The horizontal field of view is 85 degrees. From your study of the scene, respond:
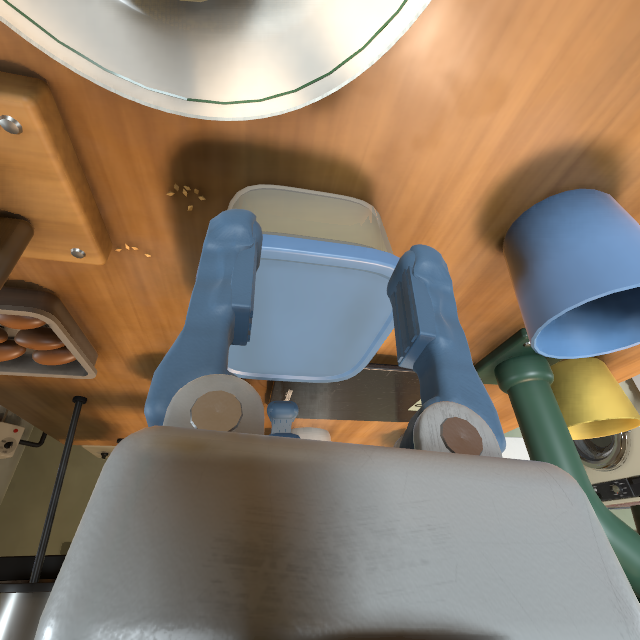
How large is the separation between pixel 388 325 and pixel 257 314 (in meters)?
0.077

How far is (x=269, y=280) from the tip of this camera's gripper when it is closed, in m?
0.058

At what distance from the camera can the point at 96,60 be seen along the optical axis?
0.417 feet

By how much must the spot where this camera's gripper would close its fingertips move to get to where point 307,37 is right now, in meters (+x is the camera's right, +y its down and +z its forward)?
(-0.008, -0.079, 0.003)

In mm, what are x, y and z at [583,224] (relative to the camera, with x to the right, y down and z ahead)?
(139, -50, 184)

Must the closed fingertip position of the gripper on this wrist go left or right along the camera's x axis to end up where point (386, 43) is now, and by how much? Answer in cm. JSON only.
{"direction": "right", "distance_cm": 2.1}

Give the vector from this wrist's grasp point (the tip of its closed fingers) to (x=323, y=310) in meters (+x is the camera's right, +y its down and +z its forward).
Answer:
(-0.001, 0.017, 0.074)

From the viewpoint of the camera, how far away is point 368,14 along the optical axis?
0.390 ft

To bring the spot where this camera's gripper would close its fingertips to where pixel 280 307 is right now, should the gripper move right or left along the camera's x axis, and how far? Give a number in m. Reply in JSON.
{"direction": "left", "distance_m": 0.025}

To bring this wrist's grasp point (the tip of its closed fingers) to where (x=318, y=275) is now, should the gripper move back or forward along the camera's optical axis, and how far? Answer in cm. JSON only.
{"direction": "forward", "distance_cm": 4.9}

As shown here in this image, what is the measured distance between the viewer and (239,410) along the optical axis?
0.066m

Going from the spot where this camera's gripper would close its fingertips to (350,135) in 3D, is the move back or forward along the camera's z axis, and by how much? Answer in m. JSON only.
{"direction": "forward", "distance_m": 0.051}

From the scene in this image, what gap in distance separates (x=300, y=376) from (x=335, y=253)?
0.135 metres

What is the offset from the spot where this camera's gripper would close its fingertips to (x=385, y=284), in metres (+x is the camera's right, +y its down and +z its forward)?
(0.030, 0.004, 0.056)

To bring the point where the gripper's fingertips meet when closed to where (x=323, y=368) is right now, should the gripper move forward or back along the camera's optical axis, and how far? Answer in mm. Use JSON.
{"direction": "forward", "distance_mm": 137}

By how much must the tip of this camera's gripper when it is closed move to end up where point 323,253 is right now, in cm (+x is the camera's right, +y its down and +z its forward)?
(-0.2, -0.8, 3.5)

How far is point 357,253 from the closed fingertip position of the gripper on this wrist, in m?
0.043

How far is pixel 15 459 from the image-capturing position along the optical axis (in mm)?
1728

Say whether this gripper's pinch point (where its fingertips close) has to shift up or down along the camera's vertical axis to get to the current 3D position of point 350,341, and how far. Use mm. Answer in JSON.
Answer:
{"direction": "down", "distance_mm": 36}

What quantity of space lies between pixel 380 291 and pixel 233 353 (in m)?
0.111
